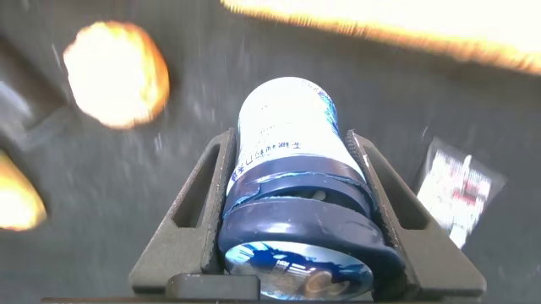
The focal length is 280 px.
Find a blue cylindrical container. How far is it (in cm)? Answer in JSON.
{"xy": [299, 237], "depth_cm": 6.2}
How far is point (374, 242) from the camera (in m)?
0.064
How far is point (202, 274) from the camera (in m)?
0.058
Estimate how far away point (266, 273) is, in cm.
7.3
